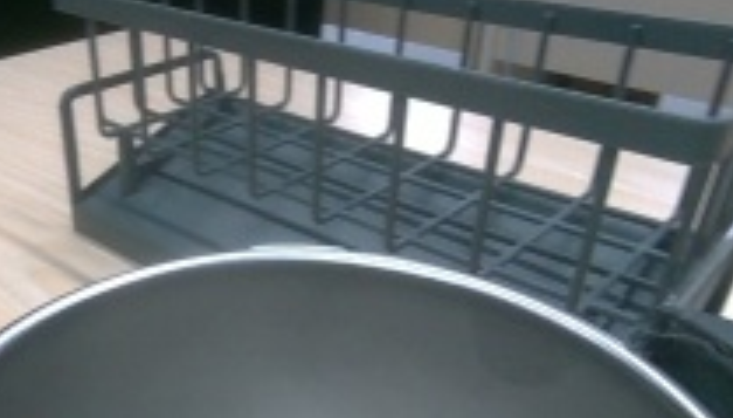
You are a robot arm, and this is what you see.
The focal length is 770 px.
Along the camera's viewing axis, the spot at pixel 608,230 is 26.1 cm out.
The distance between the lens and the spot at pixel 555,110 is 18.6 cm.
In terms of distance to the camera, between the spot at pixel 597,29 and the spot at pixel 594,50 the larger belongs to the spot at pixel 594,50.
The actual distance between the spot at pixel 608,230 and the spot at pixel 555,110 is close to 8.7 cm.
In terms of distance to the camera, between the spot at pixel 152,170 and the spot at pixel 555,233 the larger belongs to the spot at pixel 152,170.
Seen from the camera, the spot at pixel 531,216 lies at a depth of 26.4 cm.
